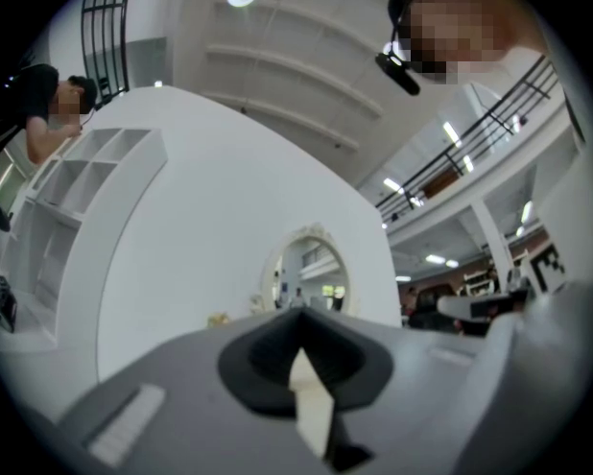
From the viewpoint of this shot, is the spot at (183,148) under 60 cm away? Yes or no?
No
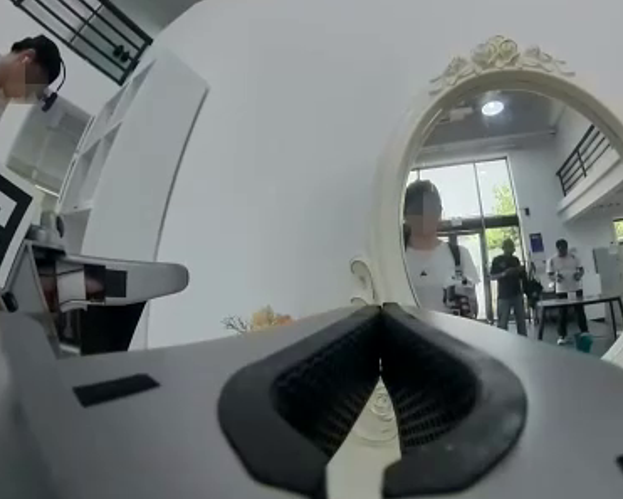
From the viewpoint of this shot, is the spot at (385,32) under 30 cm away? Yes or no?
No
